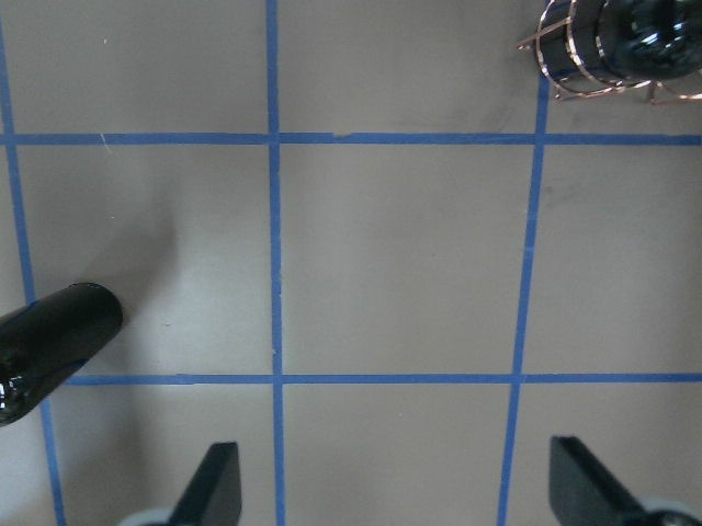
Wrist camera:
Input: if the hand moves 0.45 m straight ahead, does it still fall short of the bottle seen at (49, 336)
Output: Nope
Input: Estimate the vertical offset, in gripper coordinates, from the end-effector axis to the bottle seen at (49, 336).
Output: 0.024 m down
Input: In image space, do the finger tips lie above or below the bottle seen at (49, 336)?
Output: Below
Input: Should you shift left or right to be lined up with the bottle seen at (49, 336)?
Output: left
